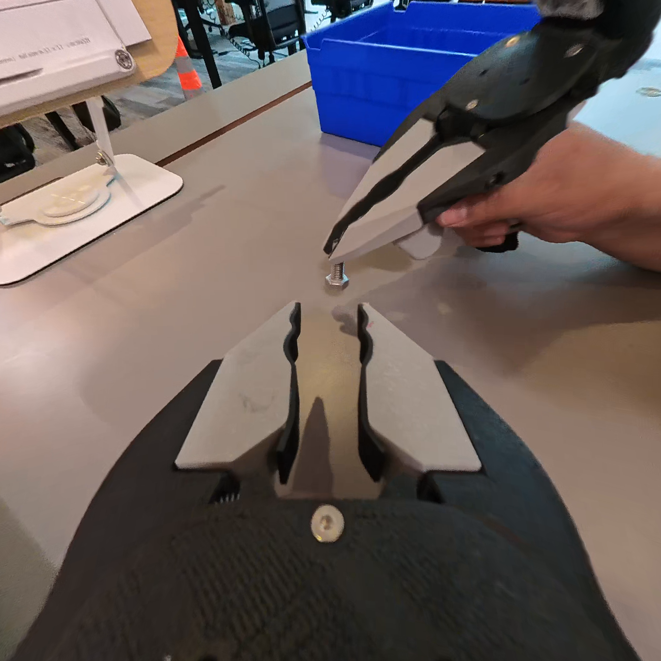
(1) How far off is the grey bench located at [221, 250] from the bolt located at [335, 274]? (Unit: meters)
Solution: 0.141 m
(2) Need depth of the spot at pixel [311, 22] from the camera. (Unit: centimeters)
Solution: 342.0 cm
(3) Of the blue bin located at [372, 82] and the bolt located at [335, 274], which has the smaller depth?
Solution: the bolt
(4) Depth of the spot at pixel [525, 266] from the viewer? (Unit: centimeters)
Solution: 24.6 cm
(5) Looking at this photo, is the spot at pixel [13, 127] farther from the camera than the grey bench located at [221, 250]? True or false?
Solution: true
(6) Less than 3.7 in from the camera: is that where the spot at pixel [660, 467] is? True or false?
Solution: false
